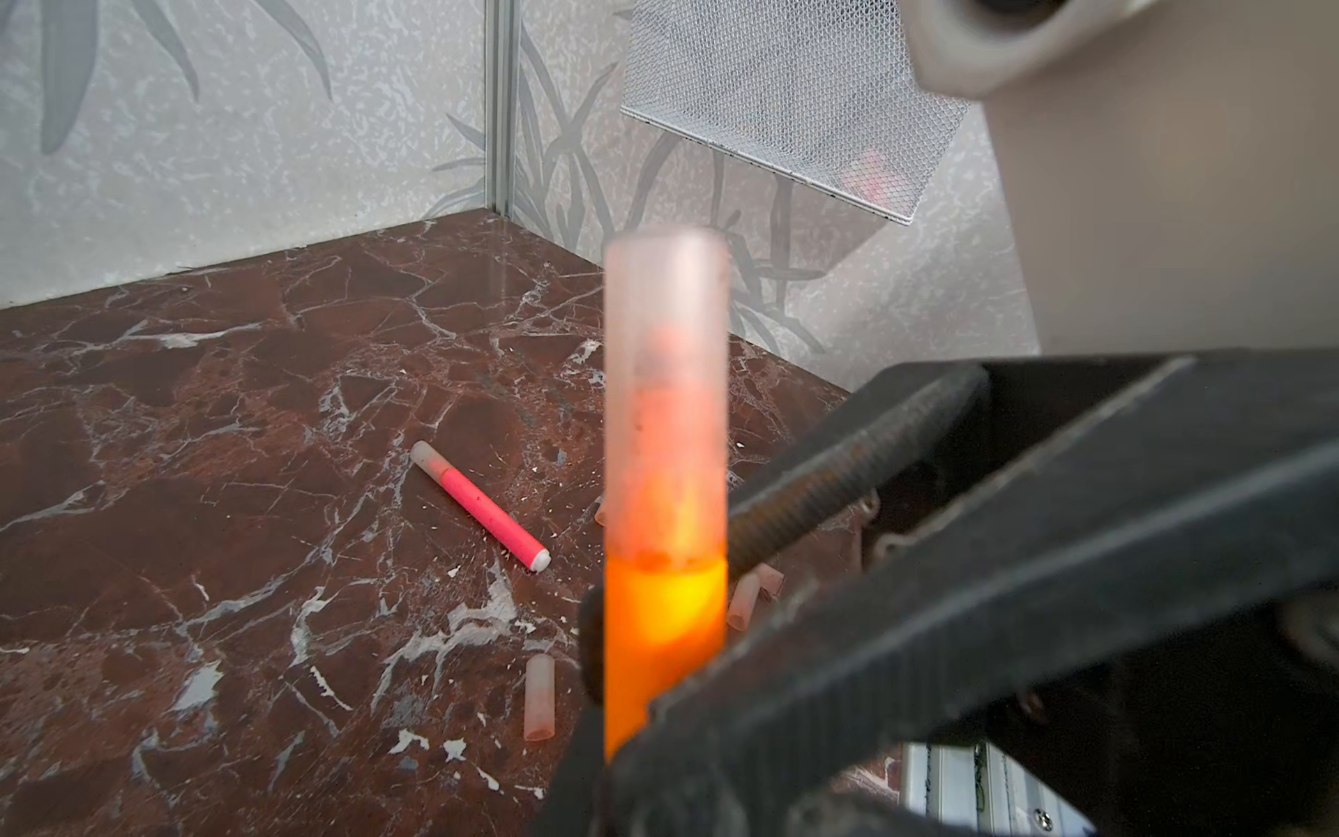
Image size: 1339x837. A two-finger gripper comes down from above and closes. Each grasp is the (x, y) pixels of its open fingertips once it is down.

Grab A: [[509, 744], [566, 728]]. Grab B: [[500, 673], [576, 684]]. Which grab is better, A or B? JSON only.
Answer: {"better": "B", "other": "blocked"}

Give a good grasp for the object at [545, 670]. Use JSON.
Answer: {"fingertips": [[503, 702], [573, 694]]}

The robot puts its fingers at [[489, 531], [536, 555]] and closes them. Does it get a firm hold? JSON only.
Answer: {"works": false, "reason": "too_narrow"}

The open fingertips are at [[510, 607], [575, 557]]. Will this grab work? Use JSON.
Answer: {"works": false, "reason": "slips"}

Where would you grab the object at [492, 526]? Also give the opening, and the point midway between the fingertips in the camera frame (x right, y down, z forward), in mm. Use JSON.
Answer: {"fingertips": [[454, 524], [496, 495]], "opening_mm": 35, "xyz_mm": [-136, 61, 332]}

